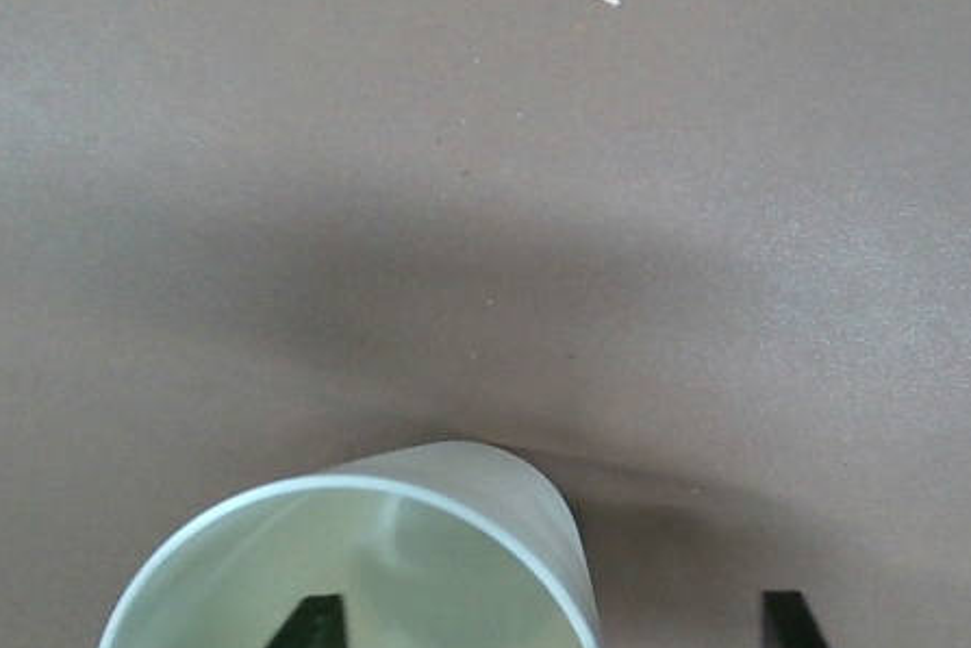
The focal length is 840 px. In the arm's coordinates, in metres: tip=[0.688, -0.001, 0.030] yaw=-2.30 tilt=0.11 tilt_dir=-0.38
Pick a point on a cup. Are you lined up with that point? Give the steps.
Cup: pixel (446, 544)
Where the gripper would land: (567, 562)
Gap right in the image ≈ -0.028 m
Gap up in the image ≈ 0.004 m
Image right, in the arm's axes = (cos(yaw), sin(yaw)) = (cos(-2.30), sin(-2.30)) = (-0.666, -0.746)
Image up, in the arm's axes = (-sin(yaw), cos(yaw)) = (0.746, -0.666)
Move = gap right * image right + gap up * image up = -0.028 * (-0.666, -0.746) + 0.004 * (0.746, -0.666) = (0.022, 0.018) m
Target = tip + move = (0.688, -0.001) + (0.022, 0.018) = (0.710, 0.017) m
Distance to move = sqrt(0.022^2 + 0.018^2) = 0.028 m
Lined up (within 0.02 m)? 0.028 >= 0.02, so no
